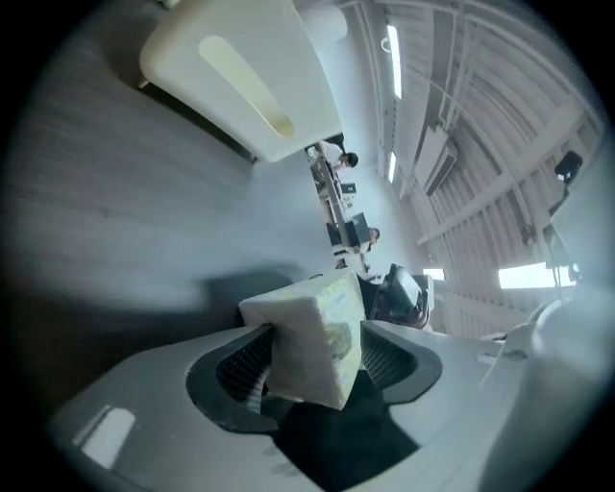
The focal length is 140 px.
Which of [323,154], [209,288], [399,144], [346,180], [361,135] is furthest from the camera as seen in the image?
[346,180]

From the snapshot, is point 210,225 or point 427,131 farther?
point 427,131

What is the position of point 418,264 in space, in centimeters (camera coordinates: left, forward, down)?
(-332.8, 387.5, 55.3)

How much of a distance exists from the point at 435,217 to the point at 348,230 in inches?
125.48

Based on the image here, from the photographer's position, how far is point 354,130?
11.163 ft

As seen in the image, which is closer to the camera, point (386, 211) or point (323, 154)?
point (323, 154)

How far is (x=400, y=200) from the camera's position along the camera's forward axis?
166.59 inches

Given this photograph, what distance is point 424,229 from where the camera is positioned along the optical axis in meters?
3.727

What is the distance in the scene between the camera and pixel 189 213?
11.0cm

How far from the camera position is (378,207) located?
4.411m

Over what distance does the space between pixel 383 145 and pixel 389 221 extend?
2.292 m

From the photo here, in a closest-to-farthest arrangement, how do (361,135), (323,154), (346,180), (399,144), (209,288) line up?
(209,288), (323,154), (399,144), (361,135), (346,180)

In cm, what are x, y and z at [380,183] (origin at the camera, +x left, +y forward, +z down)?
(-238.0, 448.3, -220.5)

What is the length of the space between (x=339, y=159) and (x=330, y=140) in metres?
0.352

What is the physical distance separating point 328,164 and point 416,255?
159.80 inches

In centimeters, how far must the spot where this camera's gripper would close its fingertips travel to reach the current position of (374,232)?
200.1

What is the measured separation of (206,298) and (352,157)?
86.96 inches

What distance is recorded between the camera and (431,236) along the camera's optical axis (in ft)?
10.061

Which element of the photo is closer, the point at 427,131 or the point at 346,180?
the point at 427,131

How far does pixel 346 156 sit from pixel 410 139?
213.4cm

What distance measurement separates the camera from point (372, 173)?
15.031 feet

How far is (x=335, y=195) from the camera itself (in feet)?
4.689

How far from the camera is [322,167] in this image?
4.996 ft

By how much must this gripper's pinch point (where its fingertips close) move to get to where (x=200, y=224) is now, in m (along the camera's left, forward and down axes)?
(0.115, 0.010, -0.075)

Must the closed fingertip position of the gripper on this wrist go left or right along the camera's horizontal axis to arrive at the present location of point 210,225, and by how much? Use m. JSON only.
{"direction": "left", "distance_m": 0.110}

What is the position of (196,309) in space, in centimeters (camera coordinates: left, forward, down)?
(9.7, 9.8, 5.3)
